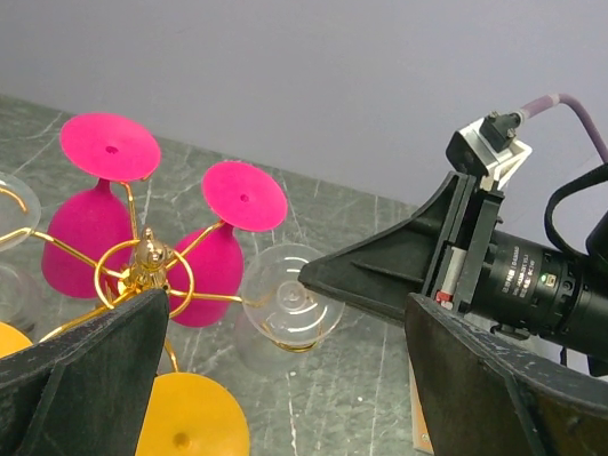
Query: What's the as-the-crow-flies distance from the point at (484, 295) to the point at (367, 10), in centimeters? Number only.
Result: 57.6
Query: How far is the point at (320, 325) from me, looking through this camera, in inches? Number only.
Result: 11.7
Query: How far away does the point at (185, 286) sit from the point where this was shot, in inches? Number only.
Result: 12.7
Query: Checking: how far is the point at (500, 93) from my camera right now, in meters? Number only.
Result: 0.848
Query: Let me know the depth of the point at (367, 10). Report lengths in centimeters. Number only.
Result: 70.3
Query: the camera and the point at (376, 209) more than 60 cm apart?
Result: yes
